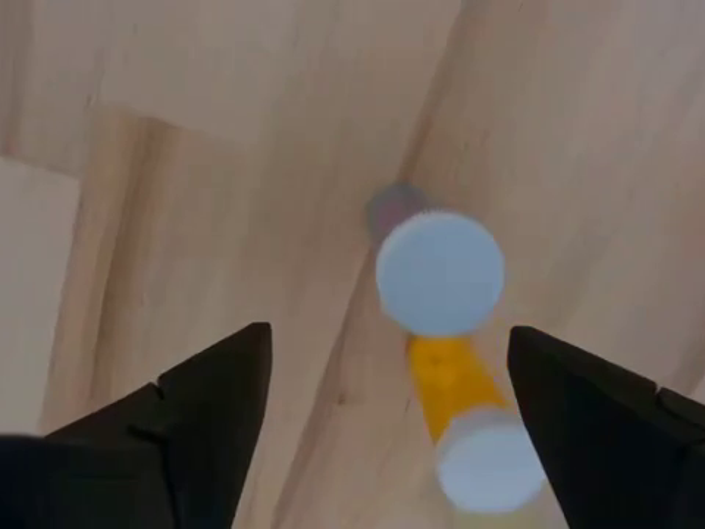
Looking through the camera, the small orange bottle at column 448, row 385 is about 13.2 cm away.
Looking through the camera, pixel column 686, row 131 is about 15.3 cm away.
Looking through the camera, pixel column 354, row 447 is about 18.0 cm away.
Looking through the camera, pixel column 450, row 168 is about 15.1 cm away.
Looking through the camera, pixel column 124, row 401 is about 6.8 cm away.
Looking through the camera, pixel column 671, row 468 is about 6.0 cm away.
